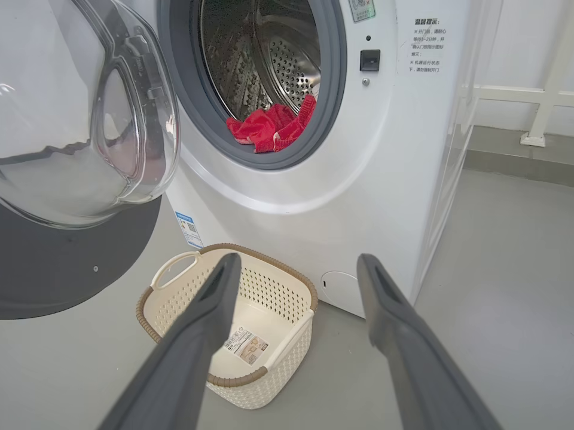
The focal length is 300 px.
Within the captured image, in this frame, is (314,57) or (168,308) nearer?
(168,308)

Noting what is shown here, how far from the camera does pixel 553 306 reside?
581mm

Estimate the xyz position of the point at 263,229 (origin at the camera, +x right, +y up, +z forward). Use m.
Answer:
(-0.049, -0.029, 0.595)

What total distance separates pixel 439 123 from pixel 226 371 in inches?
20.86

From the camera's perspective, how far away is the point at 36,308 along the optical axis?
11.77 inches

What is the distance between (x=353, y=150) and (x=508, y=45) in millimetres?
1006

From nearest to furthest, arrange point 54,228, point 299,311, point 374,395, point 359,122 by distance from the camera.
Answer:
point 54,228
point 359,122
point 374,395
point 299,311

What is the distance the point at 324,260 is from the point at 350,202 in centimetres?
14.4

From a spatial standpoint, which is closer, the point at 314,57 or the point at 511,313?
the point at 511,313

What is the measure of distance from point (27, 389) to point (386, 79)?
84.1cm

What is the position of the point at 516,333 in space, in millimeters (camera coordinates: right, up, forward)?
(449, -231, 541)

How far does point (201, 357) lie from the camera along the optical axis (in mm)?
70

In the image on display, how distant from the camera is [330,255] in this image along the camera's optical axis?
1.730ft

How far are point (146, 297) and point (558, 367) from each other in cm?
75.0

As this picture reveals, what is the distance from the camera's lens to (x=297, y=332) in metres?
0.426

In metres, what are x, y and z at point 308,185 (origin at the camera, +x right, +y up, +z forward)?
(0.035, 0.048, 0.493)

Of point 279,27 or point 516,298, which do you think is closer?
point 516,298

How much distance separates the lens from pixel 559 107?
103.3 centimetres

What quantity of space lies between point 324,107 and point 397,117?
0.102 m

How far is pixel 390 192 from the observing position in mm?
397

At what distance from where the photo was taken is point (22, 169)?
278 mm

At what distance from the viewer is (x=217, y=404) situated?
0.493 metres

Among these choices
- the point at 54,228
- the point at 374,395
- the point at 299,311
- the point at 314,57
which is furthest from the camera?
the point at 314,57
